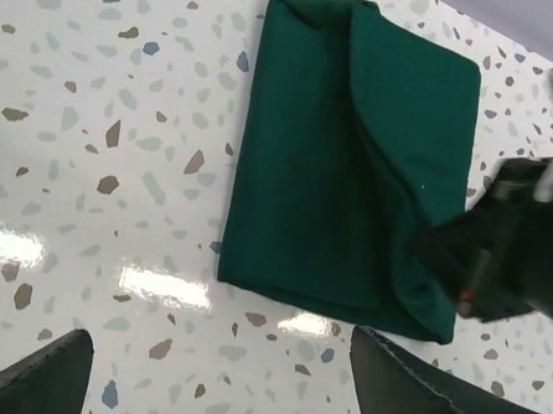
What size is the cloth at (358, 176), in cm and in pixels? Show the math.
Real size ≈ 30.3 cm
Edges: (332, 316), (387, 21)
Size in pixels = sqrt((387 - 332)^2 + (316 - 21)^2) = 300 px
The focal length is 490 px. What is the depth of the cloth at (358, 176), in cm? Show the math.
Depth = focal length * real size / size in pixels = 490 * 30.3 / 300 = 49.5 cm
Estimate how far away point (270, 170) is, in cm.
43.5
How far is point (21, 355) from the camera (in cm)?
36.6
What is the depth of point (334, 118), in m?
0.461
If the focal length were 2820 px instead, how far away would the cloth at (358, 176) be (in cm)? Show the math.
Depth = focal length * real size / size in pixels = 2820 * 30.3 / 300 = 284.8 cm
